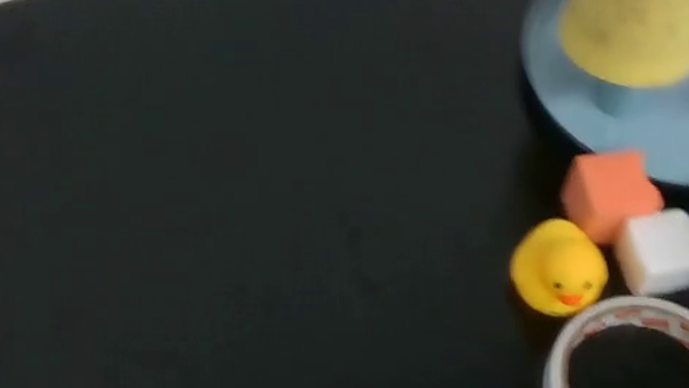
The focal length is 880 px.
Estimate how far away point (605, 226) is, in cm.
47.5
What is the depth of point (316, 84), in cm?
55.2
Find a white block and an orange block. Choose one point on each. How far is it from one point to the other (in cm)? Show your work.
White block: at (660, 252), depth ~ 46.2 cm
Orange block: at (608, 190), depth ~ 47.7 cm
Offset across the image ~ 4.1 cm
Depth offset = 47.7 - 46.2 = 1.5 cm
Total distance = sqrt(offset across the image**2 + depth offset**2) = sqrt(4.1**2 + 1.5**2) = 4.4 cm
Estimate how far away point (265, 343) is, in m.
0.47
